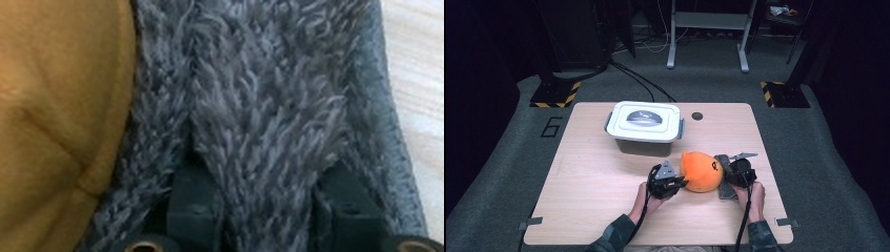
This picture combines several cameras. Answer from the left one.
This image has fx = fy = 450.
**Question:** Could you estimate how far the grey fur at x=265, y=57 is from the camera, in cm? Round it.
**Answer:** 8 cm.

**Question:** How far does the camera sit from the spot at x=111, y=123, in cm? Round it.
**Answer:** Close to 8 cm.

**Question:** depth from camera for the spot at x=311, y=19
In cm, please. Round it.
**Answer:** About 9 cm from the camera.

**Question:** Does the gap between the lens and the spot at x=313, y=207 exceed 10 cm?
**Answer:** no

